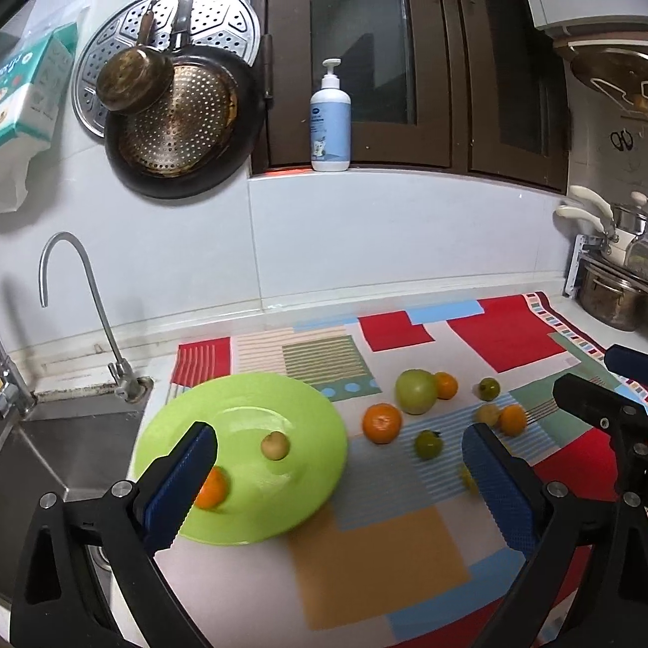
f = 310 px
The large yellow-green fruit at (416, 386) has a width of 4.6 centimetres.
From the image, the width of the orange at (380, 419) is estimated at 3.9 centimetres.
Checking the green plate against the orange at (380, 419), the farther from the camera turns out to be the orange.
